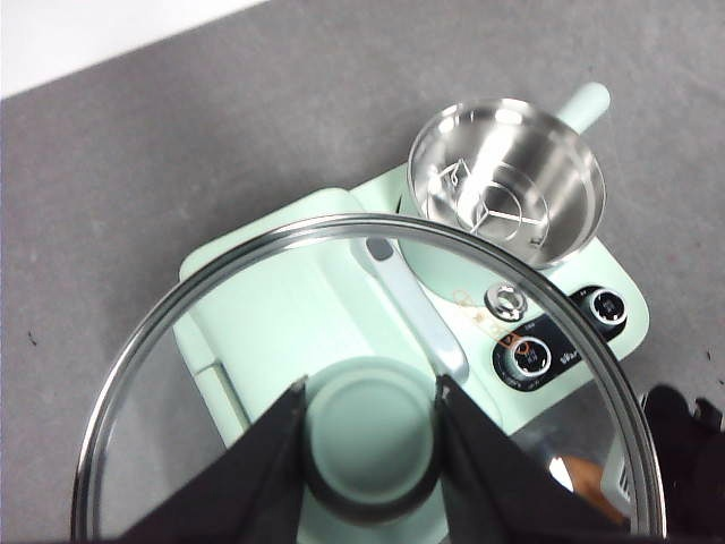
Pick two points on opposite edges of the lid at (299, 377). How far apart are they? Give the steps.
Actual size ≈ 15.0 cm
Endpoints: (109, 376), (624, 381)
Size in pixels = √((624 − 109)² + (381 − 376)²) = 515 px
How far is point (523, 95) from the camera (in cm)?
62.1
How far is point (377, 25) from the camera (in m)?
0.648
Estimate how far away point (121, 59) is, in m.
0.596
